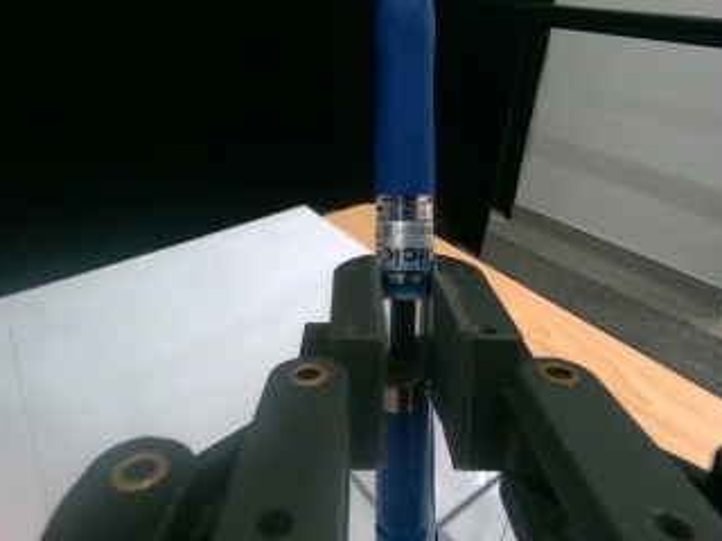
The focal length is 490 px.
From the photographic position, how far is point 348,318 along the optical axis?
0.08 metres

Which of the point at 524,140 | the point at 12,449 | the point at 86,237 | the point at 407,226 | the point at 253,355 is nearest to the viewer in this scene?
the point at 407,226

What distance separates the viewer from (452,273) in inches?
3.86

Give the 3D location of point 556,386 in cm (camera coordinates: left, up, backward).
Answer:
(-2.6, -1.6, -6.6)

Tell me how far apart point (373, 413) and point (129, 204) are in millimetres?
725

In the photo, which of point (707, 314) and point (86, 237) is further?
point (707, 314)

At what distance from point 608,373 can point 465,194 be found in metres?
0.99

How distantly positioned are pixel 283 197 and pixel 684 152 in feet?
3.82

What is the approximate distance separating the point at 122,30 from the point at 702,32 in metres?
0.88

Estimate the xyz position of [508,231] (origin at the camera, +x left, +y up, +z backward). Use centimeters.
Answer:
(-56.6, 15.1, -188.1)

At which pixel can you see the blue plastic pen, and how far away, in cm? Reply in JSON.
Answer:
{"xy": [402, 125], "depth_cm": 9.4}

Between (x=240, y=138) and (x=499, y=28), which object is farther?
(x=499, y=28)

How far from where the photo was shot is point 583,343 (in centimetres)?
39.8

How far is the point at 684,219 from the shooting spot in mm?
1427

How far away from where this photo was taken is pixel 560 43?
5.100 feet

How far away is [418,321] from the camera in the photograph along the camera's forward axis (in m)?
0.10

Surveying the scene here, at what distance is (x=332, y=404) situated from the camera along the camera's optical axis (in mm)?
64

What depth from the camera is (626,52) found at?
1404 millimetres
